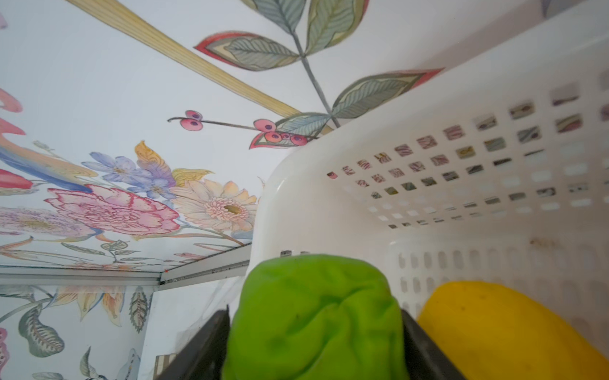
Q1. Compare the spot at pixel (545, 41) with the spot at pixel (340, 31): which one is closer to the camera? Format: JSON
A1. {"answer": "spot at pixel (545, 41)"}

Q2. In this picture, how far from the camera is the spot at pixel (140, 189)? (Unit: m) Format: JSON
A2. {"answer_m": 0.229}

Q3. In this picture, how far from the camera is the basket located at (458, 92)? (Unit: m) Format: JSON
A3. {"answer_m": 0.086}

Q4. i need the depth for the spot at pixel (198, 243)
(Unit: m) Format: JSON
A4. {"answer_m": 0.394}

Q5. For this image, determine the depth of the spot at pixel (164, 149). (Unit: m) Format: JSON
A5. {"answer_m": 0.177}

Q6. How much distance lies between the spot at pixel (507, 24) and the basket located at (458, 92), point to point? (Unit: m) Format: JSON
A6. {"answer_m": 0.047}

